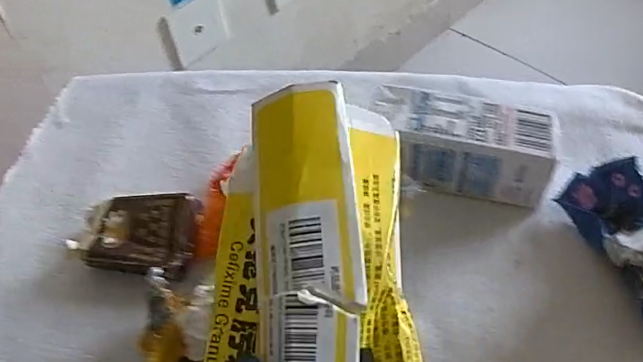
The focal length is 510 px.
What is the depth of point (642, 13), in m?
1.078
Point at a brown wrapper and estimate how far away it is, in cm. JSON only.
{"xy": [144, 232], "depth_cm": 30.4}
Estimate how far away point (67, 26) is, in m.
0.506
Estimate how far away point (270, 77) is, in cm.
39.4
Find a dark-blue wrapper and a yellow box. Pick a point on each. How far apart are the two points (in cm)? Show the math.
Dark-blue wrapper: at (631, 241), depth: about 22.5 cm
Yellow box: at (304, 232), depth: about 11.7 cm
Difference across the image: about 16.9 cm
Depth difference = 22.5 - 11.7 = 10.8 cm
Straight-line distance = sqrt(difference across the image^2 + depth difference^2) = sqrt(16.9^2 + 10.8^2) = 20.1 cm
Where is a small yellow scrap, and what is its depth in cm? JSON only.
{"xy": [168, 332], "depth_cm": 23.6}
